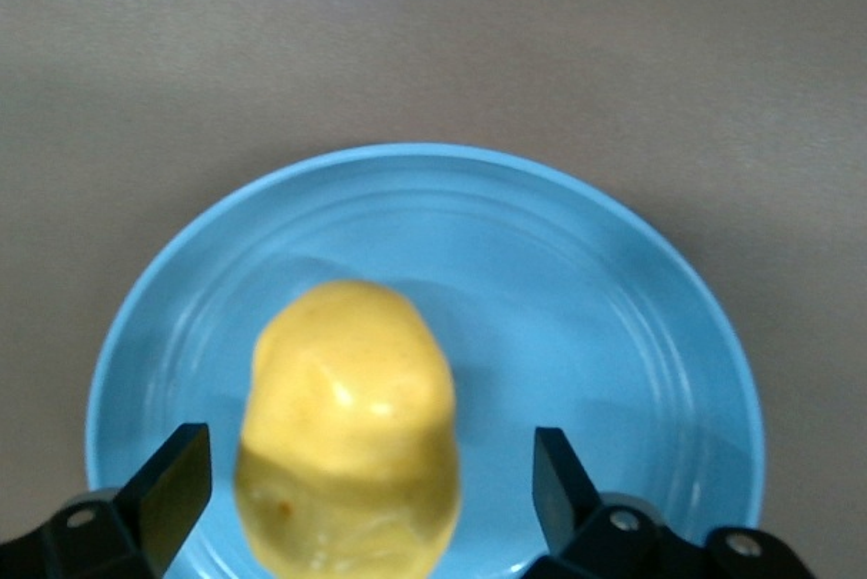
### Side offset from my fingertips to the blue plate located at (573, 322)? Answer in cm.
right: 6.1

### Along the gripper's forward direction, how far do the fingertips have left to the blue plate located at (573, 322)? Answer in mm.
11

